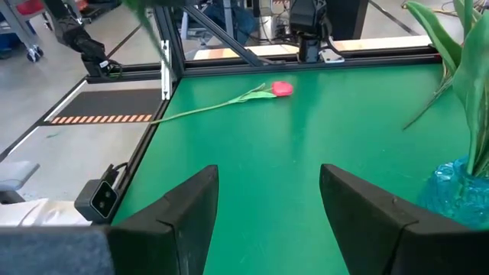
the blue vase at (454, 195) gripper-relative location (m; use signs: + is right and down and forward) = +0.196, +0.084, +0.108
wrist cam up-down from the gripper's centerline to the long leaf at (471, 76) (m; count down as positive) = -0.033
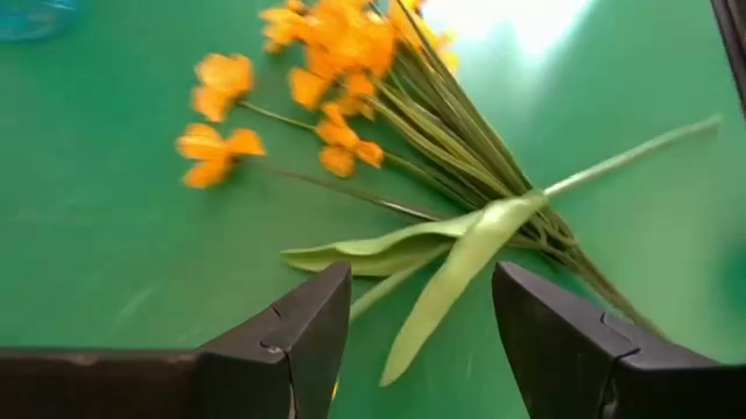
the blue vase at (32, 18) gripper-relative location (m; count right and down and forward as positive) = -0.186, -0.084, +0.117
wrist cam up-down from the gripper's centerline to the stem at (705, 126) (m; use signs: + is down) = -0.023
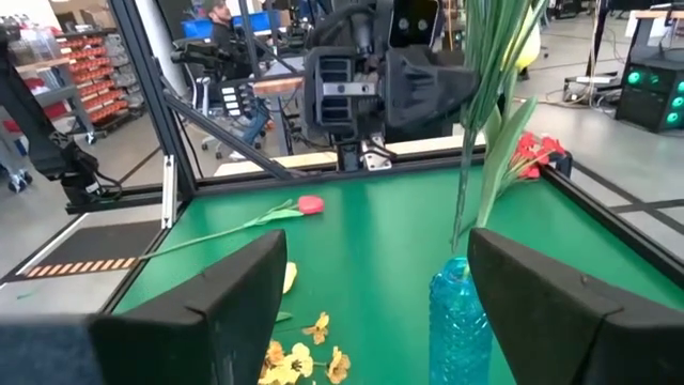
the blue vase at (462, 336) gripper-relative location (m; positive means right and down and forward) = +0.090, +0.158, +0.128
